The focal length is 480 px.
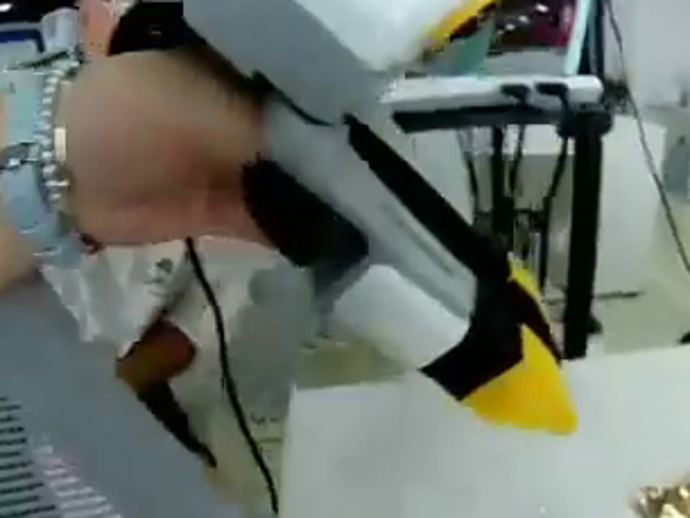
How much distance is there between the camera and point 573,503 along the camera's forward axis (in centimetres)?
19.8

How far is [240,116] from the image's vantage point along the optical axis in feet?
0.379

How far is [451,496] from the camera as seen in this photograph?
0.721 feet

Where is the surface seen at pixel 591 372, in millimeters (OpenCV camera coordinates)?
(169, 77, 292)

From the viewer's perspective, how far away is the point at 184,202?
0.438 ft

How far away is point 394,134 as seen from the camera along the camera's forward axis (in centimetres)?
16.5

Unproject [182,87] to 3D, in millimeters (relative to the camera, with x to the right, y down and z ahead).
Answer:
(-45, -45, 116)

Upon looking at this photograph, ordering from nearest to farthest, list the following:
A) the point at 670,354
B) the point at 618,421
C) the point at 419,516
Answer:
1. the point at 419,516
2. the point at 618,421
3. the point at 670,354

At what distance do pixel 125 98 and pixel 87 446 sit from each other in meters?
0.133

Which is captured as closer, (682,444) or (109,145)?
(109,145)

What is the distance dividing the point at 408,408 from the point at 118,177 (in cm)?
22.9

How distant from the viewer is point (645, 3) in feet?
10.011

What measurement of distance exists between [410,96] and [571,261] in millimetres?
346

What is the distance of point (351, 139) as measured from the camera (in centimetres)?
13.3

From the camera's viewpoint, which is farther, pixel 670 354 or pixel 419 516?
pixel 670 354

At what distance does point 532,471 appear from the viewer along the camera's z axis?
0.225 m

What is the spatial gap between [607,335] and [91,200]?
5.867ft

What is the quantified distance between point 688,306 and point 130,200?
2.175m

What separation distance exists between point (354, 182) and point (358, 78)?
27 millimetres

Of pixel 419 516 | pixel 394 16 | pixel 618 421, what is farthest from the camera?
pixel 618 421

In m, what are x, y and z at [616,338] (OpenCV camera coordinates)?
(0.991, 0.278, 1.537)

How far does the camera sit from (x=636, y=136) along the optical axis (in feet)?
5.423

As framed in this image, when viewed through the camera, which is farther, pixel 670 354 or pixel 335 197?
pixel 670 354
